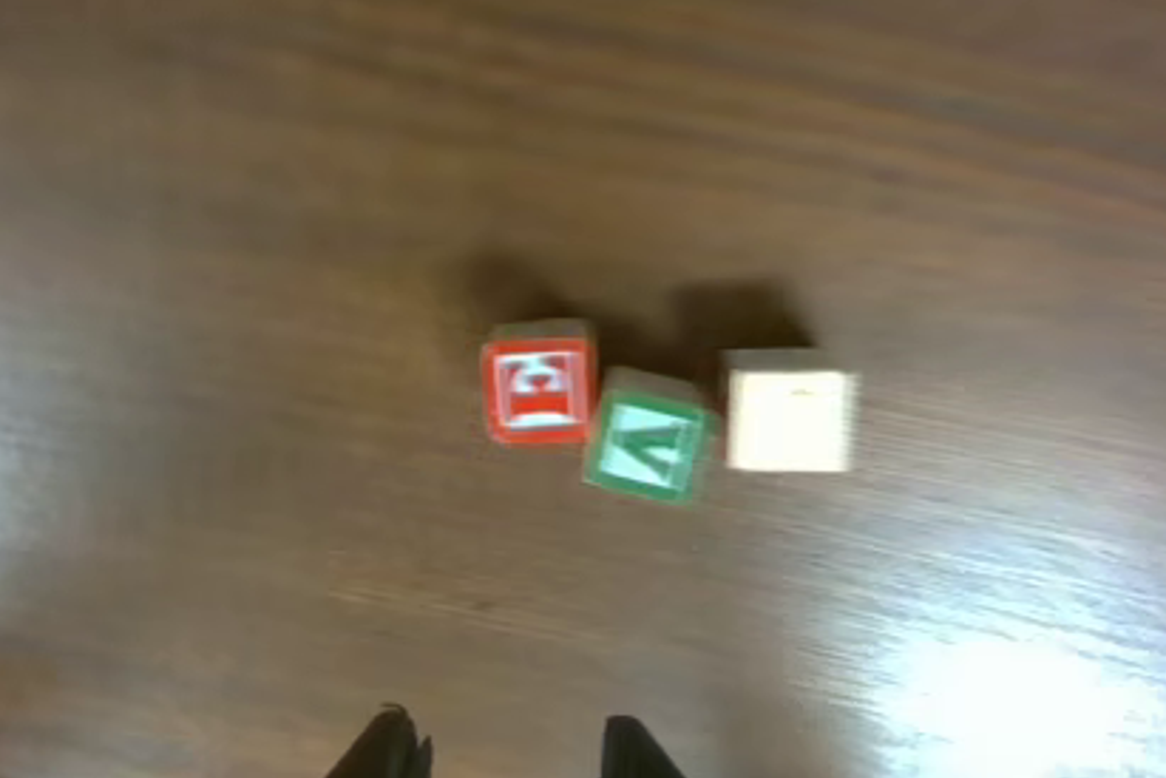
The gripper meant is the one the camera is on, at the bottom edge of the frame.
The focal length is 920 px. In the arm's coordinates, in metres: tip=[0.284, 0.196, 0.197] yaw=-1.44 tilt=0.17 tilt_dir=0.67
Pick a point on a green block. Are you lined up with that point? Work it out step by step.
Green block: pixel (653, 430)
Where the gripper would land: (561, 379)
Gap right in the picture ~ 0.026 m
Gap up in the picture ~ -0.015 m
Picture right, in the arm's axes = (cos(yaw), sin(yaw)) = (cos(-1.44), sin(-1.44)) = (0.130, -0.991)
Picture up, in the arm's axes = (-sin(yaw), cos(yaw)) = (0.991, 0.130)
Move = gap right * picture right + gap up * picture up = 0.026 * (0.130, -0.991) + (-0.015) * (0.991, 0.130) = (-0.011, -0.028) m
New position = tip + move = (0.284, 0.196) + (-0.011, -0.028) = (0.273, 0.168) m
Distance to move = sqrt((-0.011)**2 + (-0.028)**2) = 0.030 m
Lined up (within 0.02 m)? 0.030 >= 0.02, so no
